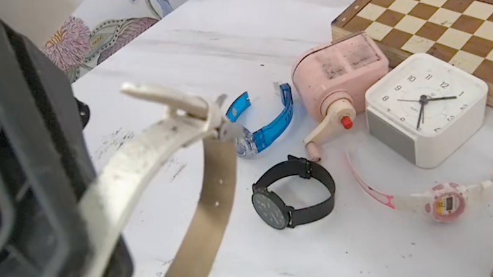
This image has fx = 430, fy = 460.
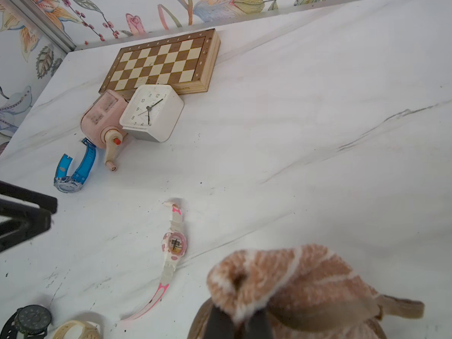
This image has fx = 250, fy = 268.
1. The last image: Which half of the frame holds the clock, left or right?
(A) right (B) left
(B) left
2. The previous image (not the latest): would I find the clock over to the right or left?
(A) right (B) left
(A) right
